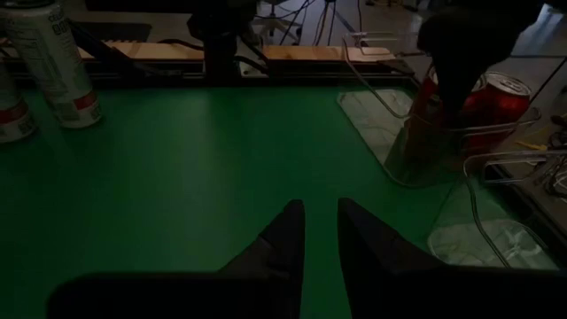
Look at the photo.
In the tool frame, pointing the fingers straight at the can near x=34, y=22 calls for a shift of 27.2cm to the left and 8.7cm up.
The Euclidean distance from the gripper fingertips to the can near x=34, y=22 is 36.7cm.
